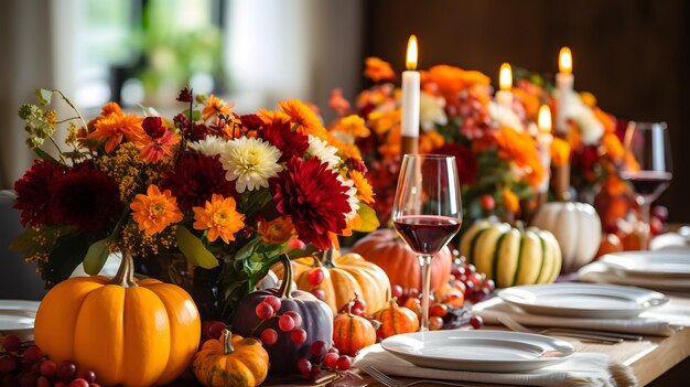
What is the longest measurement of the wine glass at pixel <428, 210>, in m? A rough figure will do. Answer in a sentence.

The overall length of the wine glass at pixel <428, 210> works out to 0.2 metres.

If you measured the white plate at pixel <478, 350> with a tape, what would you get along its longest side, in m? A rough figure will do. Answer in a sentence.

The maximum extent of the white plate at pixel <478, 350> is roughly 0.2 metres.

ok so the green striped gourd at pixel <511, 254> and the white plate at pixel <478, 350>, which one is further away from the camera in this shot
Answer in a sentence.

Checking the green striped gourd at pixel <511, 254> against the white plate at pixel <478, 350>, the farther from the camera turns out to be the green striped gourd.

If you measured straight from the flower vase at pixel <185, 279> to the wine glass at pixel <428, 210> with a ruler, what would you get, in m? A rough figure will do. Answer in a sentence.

The segment joining the flower vase at pixel <185, 279> and the wine glass at pixel <428, 210> has a length of 0.3 metres.

